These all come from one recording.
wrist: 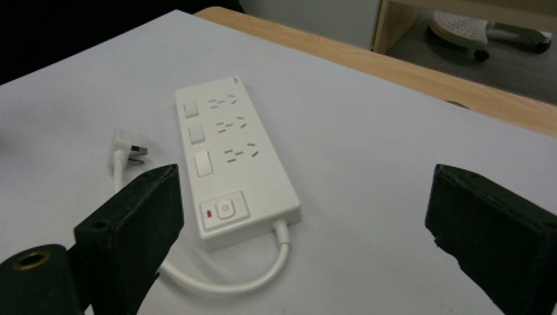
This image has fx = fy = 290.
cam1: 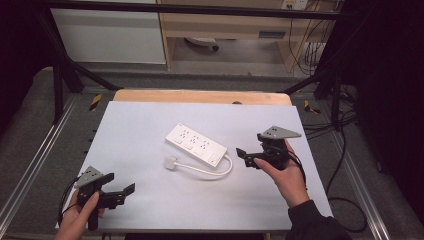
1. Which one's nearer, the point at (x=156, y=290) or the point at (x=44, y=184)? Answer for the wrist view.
point at (x=156, y=290)
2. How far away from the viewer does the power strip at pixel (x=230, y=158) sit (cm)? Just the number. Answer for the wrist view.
27.3
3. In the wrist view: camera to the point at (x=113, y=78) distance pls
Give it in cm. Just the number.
42.7
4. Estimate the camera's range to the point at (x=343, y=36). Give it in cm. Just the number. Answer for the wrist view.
149.4
